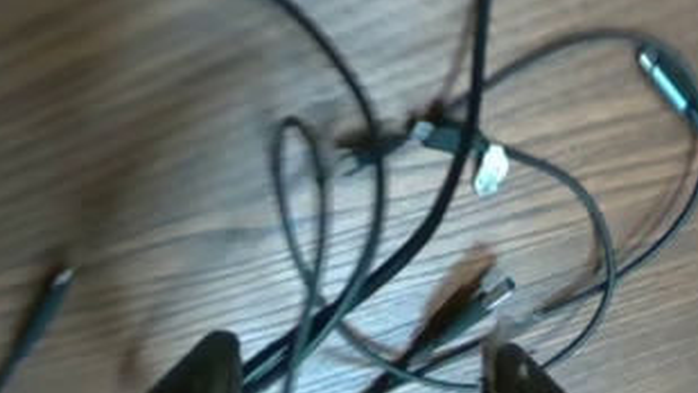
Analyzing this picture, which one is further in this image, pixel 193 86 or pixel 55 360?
pixel 55 360

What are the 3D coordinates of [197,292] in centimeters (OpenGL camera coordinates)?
(-5.8, -3.6, -28.9)

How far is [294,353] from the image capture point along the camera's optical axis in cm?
30.6

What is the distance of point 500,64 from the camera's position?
0.902 ft

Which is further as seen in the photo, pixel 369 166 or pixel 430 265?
pixel 430 265

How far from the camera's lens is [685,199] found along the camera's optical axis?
1.036 ft

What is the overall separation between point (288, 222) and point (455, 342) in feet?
0.311

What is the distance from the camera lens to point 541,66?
27.8 centimetres

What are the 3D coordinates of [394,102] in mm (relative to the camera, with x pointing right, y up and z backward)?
(17, 35, -273)

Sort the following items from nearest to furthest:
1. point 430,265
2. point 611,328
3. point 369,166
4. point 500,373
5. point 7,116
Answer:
point 500,373
point 7,116
point 369,166
point 430,265
point 611,328

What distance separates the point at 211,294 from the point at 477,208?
110 mm

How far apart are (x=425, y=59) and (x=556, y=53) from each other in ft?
0.173

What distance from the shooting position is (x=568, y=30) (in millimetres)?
275

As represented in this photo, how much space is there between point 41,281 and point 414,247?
14.0cm

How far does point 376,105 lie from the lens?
27.2 centimetres

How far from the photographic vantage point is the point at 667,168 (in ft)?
1.010

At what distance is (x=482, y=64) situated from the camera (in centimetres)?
26.9

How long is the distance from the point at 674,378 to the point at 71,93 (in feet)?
0.974

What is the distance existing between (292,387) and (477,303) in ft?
0.277

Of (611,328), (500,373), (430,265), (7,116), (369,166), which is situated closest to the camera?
(500,373)

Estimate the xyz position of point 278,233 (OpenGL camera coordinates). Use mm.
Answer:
(-26, -14, -286)

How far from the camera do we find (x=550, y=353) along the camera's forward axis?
0.334 meters
